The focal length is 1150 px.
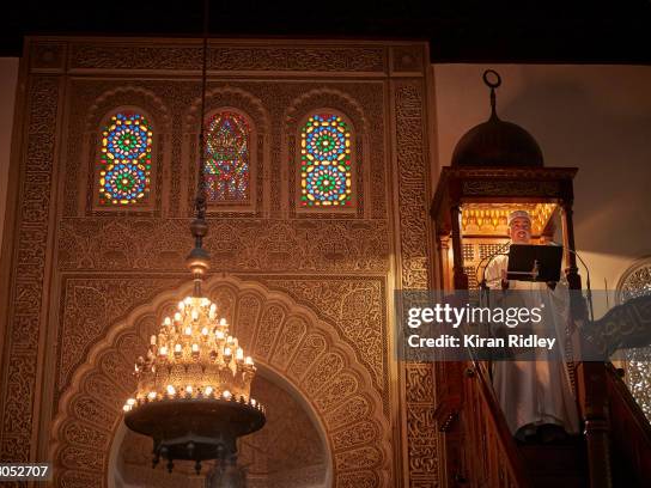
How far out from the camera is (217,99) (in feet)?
28.6

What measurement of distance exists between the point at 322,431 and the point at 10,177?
2917mm

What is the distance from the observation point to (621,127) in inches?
342

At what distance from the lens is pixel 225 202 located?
8384 millimetres

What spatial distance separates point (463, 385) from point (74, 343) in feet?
8.93

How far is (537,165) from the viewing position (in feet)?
25.0

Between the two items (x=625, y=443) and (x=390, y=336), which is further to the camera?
(x=390, y=336)

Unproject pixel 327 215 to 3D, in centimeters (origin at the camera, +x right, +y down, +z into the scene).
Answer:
(1, -20, 836)

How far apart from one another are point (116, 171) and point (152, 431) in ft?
8.91

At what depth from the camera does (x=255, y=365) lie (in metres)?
7.90

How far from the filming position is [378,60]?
8859mm

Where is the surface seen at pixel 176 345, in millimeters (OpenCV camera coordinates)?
(-818, 555, 6330)

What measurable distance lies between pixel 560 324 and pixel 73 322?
3304mm

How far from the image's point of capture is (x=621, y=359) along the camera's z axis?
8.00 meters

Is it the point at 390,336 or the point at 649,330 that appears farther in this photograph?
the point at 390,336

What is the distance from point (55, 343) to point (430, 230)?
2.75m

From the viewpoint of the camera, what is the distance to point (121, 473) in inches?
314

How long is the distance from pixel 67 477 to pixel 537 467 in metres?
3.10

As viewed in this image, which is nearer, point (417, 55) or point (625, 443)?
point (625, 443)

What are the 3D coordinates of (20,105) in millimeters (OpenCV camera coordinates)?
(-2268, -1029, 8591)

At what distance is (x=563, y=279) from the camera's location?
25.2 ft
